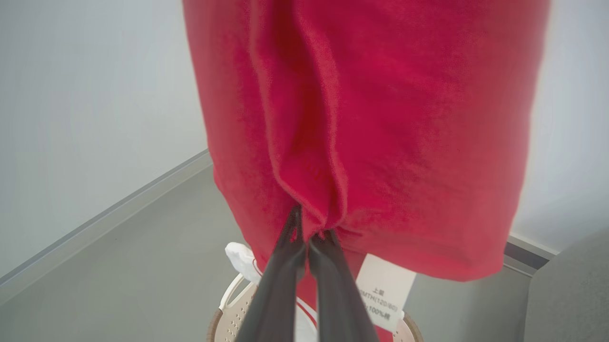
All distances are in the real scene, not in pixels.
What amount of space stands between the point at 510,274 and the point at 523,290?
0.140 ft

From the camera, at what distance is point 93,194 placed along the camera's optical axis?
63.7 cm

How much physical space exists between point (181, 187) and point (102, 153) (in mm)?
256

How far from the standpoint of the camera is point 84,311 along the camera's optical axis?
525 millimetres

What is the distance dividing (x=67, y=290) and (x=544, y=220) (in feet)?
3.710

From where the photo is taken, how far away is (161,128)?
694 mm

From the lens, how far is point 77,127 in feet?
1.793

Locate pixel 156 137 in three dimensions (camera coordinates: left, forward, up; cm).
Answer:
(43.8, 69.7, 15.3)

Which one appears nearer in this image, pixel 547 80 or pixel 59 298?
pixel 547 80

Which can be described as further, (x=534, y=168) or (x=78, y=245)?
(x=78, y=245)

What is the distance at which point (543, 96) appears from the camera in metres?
0.377

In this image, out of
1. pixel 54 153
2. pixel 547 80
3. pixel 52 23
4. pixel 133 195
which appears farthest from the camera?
pixel 133 195

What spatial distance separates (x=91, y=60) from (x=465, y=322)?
101.7 centimetres

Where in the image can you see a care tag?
[383,292]

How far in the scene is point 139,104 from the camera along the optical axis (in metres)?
0.626

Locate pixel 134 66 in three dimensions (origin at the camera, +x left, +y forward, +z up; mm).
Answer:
(428, 585, 312)

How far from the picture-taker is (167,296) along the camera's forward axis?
1.816 ft

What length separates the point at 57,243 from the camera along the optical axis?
2.006 feet
